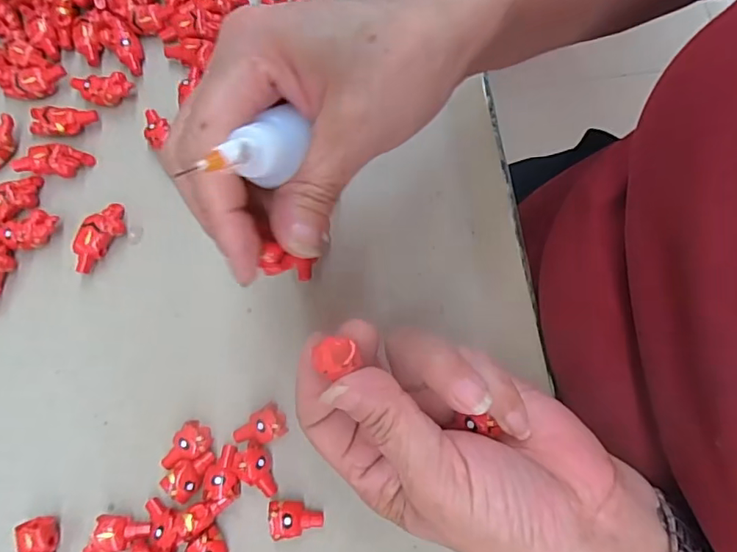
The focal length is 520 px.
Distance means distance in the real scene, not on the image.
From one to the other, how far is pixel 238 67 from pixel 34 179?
207 millimetres

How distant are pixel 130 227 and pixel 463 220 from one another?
0.191m

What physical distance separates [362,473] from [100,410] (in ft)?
0.498

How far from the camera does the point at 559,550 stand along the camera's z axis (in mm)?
180

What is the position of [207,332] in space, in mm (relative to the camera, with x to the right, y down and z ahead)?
(-84, 29, 274)

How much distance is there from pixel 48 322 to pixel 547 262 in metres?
0.279

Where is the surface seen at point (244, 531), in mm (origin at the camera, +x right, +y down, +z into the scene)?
(-60, 124, 254)

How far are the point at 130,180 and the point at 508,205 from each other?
222mm

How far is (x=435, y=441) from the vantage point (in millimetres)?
186

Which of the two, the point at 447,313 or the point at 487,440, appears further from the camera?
the point at 447,313

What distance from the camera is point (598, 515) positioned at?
18.9 cm

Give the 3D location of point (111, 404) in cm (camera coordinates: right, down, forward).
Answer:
(-13.5, 6.7, 27.3)

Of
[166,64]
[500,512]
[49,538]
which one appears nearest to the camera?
[500,512]

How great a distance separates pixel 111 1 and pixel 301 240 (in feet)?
0.848

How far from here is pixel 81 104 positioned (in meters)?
0.321

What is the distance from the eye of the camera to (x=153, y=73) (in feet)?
1.075

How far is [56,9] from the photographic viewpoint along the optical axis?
32.5 centimetres

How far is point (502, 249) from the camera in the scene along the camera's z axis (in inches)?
11.84

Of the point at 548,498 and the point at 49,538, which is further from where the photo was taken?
the point at 49,538

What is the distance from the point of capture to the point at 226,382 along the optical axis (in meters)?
0.269

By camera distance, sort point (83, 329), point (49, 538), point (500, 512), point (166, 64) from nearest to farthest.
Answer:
point (500, 512)
point (49, 538)
point (83, 329)
point (166, 64)

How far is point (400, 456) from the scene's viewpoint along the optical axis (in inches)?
7.32
